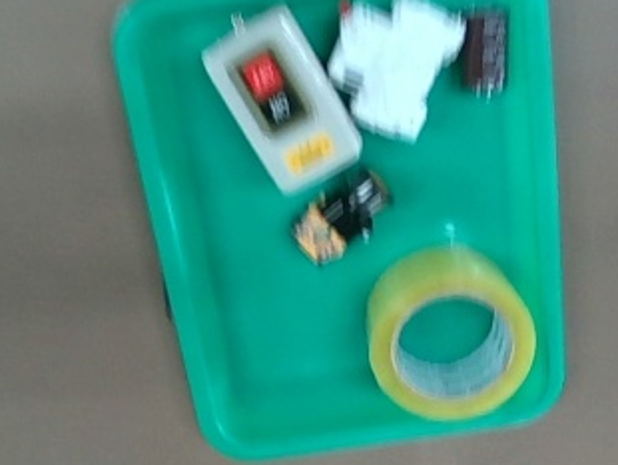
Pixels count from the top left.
Q: Length of the straight line joining the point at column 321, row 28 and the point at column 158, row 80 in metres? Return JSON.
A: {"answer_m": 0.107}
Q: Compute the depth of the point at column 587, row 262 in camera coordinates. Measure in metres. Return JSON.
A: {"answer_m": 0.545}
Q: camera to the point at column 321, row 28 distance pls
Measure in metres. Return JSON.
A: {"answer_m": 0.478}
Q: Can you tell me whether the point at column 56, row 392 or the point at column 146, row 56 is closer to the camera? Return JSON.
A: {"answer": "point at column 146, row 56"}
Q: Depth to the point at column 158, row 80, please. Measure in metres. Return JSON.
A: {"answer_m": 0.487}
Q: Quick check: how far is the point at column 146, row 56 from the point at column 266, row 208 in metres? Return JSON.
A: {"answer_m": 0.126}
Q: How much distance separates the camera from the point at column 266, row 208 in metres? Return JSON.
A: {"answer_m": 0.527}
Q: Work out how far the point at column 341, row 232 is from the camera's viewpoint. Measure in metres. Return JSON.
A: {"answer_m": 0.506}
